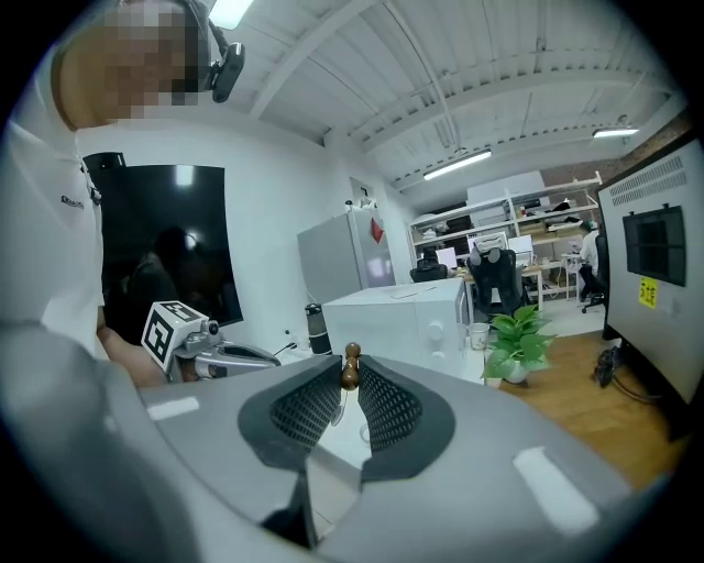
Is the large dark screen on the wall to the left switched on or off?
It looks switched off

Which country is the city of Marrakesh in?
Marrakesh is in Morocco.

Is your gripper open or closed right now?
Closed on a brown, rounded object

distance from camera to the surface at x=479, y=356?
approx. 0.44 m

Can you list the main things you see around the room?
Potted plant, white appliance, large black screen, grey cabinet, office chairs, shelves, people

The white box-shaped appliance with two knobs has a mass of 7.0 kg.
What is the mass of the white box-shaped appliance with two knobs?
The white box-shaped appliance has a mass of 7.0 kg.

